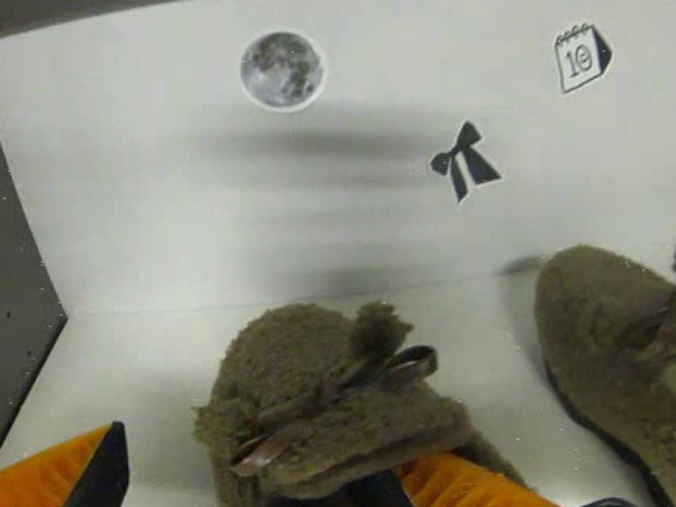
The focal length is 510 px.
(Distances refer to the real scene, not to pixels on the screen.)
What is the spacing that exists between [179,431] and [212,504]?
0.160 feet

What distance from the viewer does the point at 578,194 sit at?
0.925 feet

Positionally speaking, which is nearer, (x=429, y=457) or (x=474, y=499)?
(x=474, y=499)

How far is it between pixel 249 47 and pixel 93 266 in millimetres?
166

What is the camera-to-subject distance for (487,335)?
0.881 ft

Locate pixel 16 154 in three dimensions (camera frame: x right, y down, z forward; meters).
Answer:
(-0.168, -0.058, 0.219)

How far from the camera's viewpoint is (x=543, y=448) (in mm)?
198

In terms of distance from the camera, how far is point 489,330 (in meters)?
0.272

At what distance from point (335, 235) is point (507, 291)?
0.116 m

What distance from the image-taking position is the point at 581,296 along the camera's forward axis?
20.9 cm

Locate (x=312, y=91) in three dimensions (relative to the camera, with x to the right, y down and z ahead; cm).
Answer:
(-1.0, -8.7, 22.6)

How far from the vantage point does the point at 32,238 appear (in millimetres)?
248

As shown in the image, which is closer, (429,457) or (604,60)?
(429,457)

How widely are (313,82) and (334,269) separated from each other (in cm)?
12.1

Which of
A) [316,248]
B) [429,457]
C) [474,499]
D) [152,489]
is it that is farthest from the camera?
[316,248]

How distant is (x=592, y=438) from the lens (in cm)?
19.7

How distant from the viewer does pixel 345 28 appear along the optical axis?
0.210 meters

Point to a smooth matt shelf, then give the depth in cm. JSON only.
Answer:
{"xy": [146, 377], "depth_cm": 24.5}
